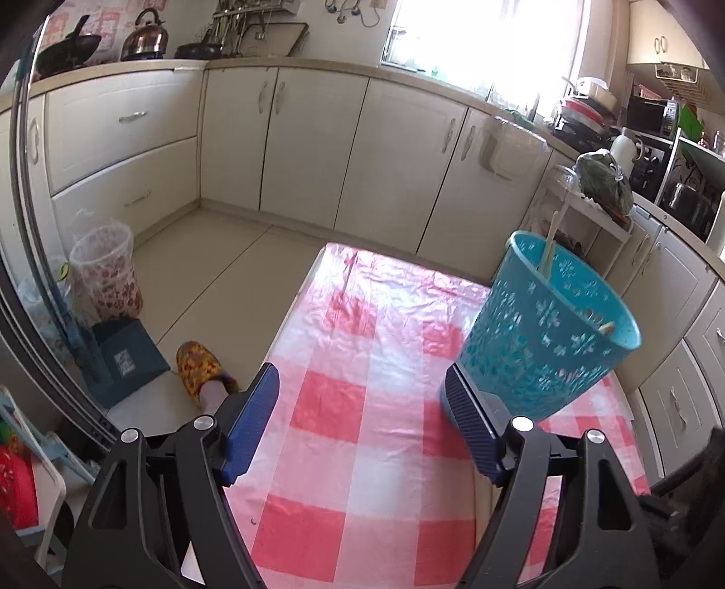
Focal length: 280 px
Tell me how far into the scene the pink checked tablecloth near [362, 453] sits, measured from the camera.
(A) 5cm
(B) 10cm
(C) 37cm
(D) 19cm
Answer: D
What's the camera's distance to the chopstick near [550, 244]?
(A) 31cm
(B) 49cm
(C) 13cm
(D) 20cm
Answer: D
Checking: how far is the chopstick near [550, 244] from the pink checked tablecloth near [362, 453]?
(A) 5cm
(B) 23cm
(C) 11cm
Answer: B
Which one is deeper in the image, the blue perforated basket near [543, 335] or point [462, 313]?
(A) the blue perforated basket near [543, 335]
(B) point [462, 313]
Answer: B
